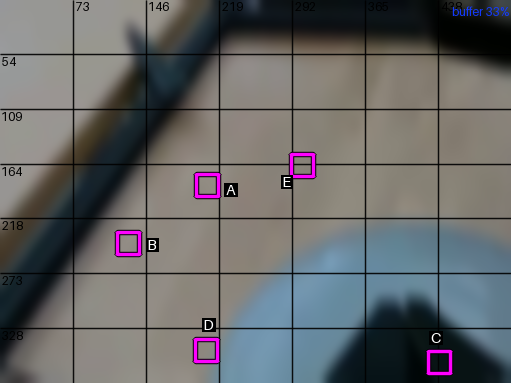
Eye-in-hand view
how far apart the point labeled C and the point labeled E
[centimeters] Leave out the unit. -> 30.1
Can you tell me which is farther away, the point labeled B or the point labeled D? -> point labeled B
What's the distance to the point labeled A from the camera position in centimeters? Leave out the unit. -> 38.2
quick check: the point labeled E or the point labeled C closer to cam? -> point labeled C
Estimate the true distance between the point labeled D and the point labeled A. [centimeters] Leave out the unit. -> 12.2
